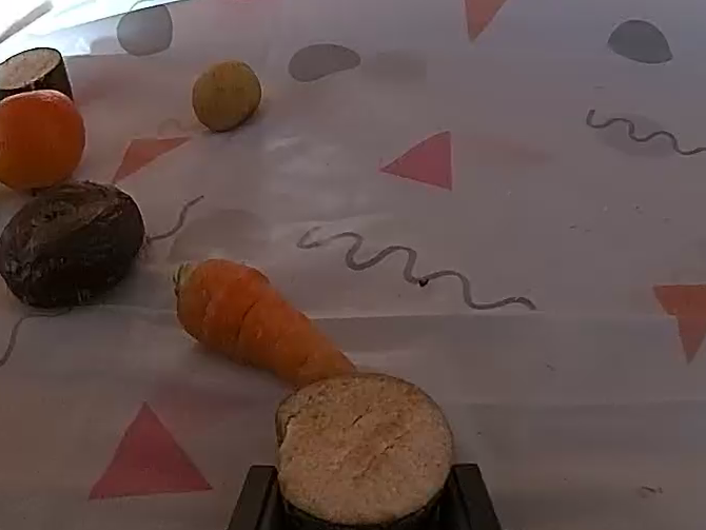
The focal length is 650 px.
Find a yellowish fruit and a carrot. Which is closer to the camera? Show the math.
Yellowish fruit: at (227, 92), depth ≈ 22.4 cm
Carrot: at (232, 311), depth ≈ 14.4 cm
Comparison: 14.4 < 22.4
Answer: carrot
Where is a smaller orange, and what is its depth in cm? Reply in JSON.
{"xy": [34, 135], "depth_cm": 19.8}
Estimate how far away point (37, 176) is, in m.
0.205
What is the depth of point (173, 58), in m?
0.277
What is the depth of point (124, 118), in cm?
24.6
